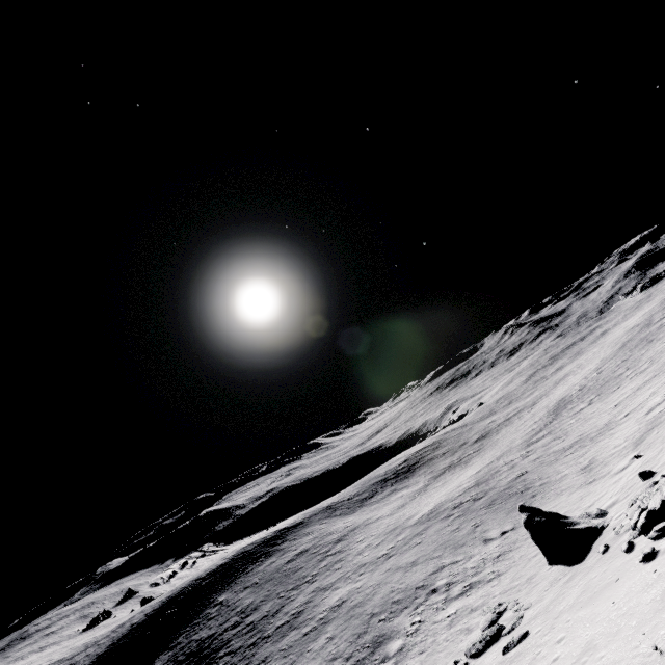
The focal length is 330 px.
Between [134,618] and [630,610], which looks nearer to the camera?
[630,610]

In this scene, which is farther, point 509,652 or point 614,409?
point 614,409

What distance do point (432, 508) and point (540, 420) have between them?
20.2 m

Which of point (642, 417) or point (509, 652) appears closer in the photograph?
point (509, 652)

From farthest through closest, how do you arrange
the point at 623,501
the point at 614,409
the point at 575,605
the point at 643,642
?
the point at 614,409
the point at 623,501
the point at 575,605
the point at 643,642

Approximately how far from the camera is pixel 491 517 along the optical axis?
78.1ft

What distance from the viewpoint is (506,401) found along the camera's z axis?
77438mm

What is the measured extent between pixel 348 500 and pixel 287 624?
116 ft

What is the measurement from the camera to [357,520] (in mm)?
48062

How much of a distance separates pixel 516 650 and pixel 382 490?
5180cm

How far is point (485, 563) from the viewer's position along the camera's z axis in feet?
62.5

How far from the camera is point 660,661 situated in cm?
538

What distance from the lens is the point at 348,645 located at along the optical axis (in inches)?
805

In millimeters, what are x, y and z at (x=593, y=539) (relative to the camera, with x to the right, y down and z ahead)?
(10469, 8304, 13320)

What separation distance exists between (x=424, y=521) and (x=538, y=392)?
156ft

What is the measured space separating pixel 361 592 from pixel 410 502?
19114 millimetres

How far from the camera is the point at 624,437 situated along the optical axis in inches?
890

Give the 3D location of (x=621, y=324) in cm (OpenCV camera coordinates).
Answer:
(6739, -181, 7744)

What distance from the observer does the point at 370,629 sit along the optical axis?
20531 millimetres

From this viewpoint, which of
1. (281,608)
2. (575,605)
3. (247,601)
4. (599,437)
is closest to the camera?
(575,605)

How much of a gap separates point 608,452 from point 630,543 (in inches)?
624

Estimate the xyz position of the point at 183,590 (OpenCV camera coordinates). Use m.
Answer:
(-23.96, 41.50, 53.44)

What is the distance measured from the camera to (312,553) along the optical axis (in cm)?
4266
